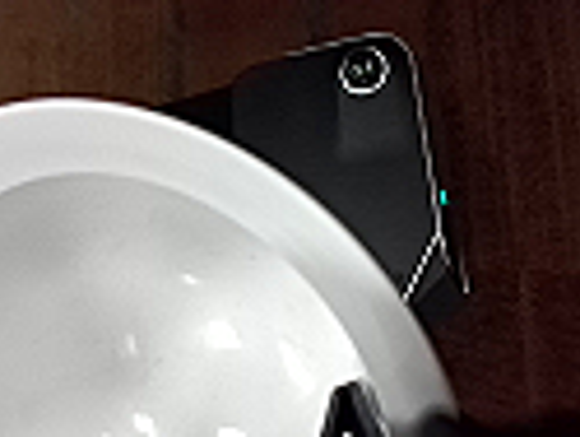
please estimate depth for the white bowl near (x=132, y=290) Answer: 181 mm.
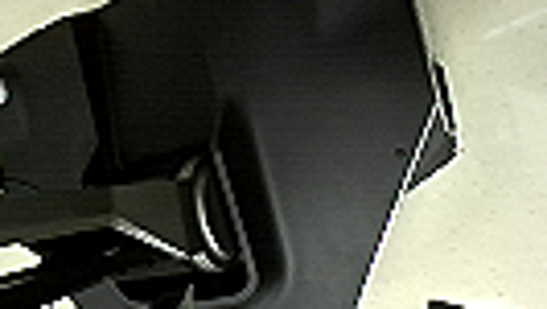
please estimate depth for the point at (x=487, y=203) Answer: 639 mm.
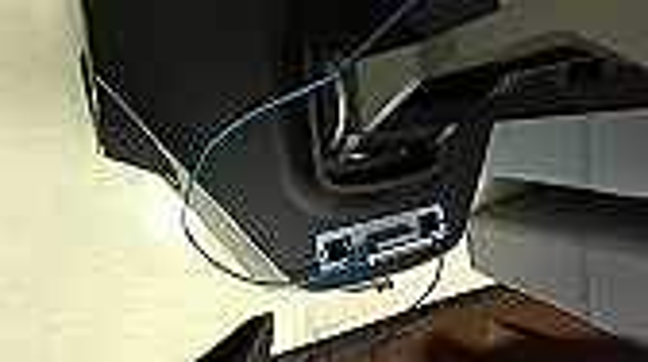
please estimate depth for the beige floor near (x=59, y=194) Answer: 626 mm.
